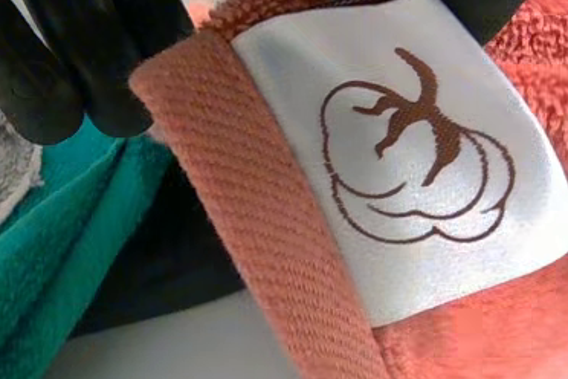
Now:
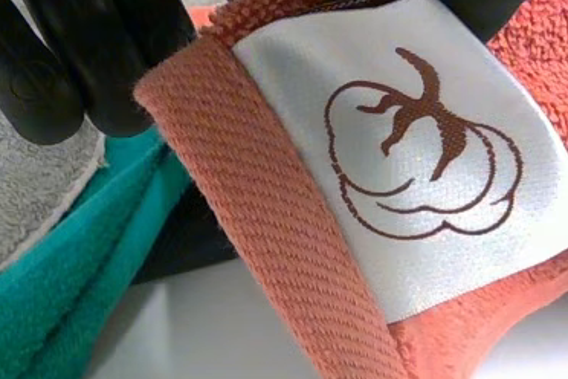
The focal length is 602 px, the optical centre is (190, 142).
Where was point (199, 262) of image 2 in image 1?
[161, 308]
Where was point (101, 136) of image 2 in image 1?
[36, 148]
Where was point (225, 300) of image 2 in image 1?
[192, 359]
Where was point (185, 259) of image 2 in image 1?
[143, 304]
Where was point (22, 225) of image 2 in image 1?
out of view
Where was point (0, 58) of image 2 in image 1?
on the gripper
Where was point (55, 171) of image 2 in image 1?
out of view
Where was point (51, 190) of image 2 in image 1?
out of view
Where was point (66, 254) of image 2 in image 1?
out of view
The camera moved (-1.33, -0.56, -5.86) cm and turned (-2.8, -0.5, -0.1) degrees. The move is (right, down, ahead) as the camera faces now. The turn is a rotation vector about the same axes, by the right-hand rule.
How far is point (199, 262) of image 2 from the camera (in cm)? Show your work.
Match in image 1: (161, 308)
Lens distortion: small
Corrected for the turn = (161, 308) rotated by (2.8, 0.5, 0.1) degrees = (166, 277)
Parallax in x = 166 - 199 = -33 px
Pixels from centre = 166 - 190 = -24 px
Depth = (focal length · move right - pixels from centre · move ahead) / parallax = (602 · (-1.33) - (-24) · (-5.86)) / (-33) = (-800.66 - 140.64) / (-33) = -941.3 / (-33) = 28.5 cm
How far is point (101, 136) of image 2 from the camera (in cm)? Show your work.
Match in image 1: (36, 148)
Lens distortion: small
Corrected for the turn = (36, 148) rotated by (2.8, 0.5, 0.1) degrees = (41, 118)
Parallax in x = 41 - 101 = -60 px
Pixels from centre = 41 - 190 = -149 px
Depth = (focal length · move right - pixels from centre · move ahead) / parallax = (602 · (-1.33) - (-149) · (-5.86)) / (-60) = (-800.66 - 873.14) / (-60) = -1673.8 / (-60) = 27.9 cm
